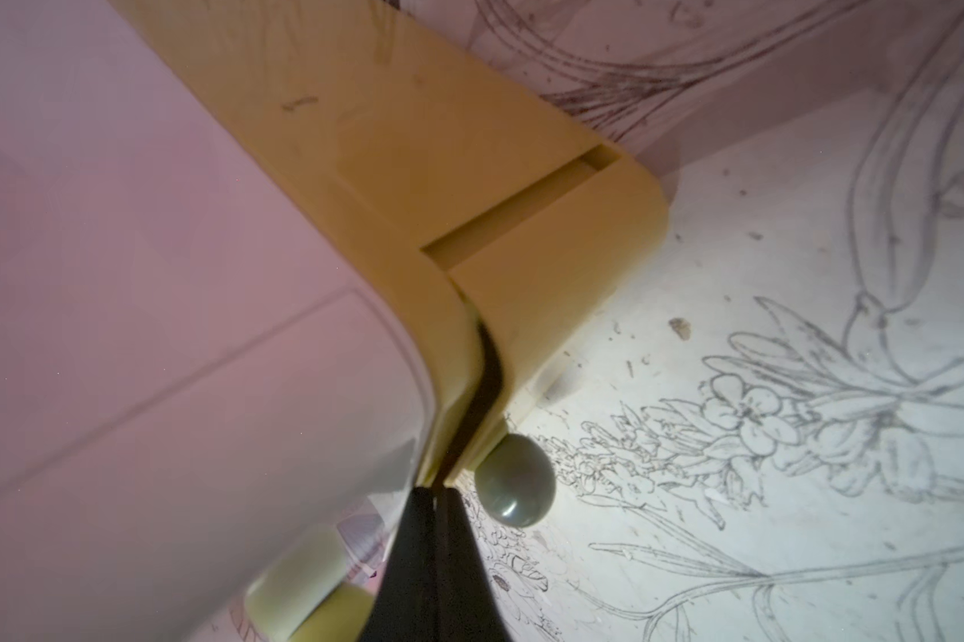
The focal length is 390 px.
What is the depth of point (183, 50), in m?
0.09
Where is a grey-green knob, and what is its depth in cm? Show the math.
Pixel: (513, 478)
Endpoints: (488, 513), (545, 455)
Size in pixels = √((545 - 488)² + (513 - 455)²) = 81 px
Physical size ≈ 2.8 cm
Depth = focal length · physical size / size in pixels = 390 · 2.8 / 81 = 13.5 cm
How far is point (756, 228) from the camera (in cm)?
8.3
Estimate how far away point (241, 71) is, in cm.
8.8
